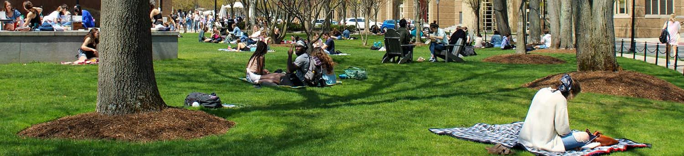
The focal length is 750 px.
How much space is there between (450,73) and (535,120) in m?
9.10

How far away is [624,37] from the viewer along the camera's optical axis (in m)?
43.2

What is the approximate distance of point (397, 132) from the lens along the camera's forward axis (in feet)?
26.5

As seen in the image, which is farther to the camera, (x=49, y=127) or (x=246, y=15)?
(x=246, y=15)

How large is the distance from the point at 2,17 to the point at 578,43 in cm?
1291

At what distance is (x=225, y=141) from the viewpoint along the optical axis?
7.35m

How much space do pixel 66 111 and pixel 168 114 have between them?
1907mm

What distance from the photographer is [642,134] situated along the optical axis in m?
8.24

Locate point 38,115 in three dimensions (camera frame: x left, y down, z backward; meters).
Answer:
(3.55, 0.44, -8.80)

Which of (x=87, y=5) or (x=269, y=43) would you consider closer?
(x=269, y=43)

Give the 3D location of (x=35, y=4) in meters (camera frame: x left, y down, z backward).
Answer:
(11.77, -2.81, -28.83)

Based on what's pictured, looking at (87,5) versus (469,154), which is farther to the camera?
(87,5)

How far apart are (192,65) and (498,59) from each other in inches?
331

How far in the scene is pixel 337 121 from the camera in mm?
8789

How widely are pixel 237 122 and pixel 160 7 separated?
36147mm

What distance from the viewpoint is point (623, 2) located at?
43094 millimetres

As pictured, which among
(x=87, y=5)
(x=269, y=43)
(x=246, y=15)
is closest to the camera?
(x=269, y=43)

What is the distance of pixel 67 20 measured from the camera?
1933 centimetres

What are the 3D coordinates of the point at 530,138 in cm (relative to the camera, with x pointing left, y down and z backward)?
(-178, 57, -708)

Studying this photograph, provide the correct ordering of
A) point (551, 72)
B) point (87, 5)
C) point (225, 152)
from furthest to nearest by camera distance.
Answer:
point (87, 5)
point (551, 72)
point (225, 152)

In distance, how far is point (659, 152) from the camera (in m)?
7.19

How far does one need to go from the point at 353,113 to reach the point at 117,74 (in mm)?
3053

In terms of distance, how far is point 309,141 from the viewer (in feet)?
24.5
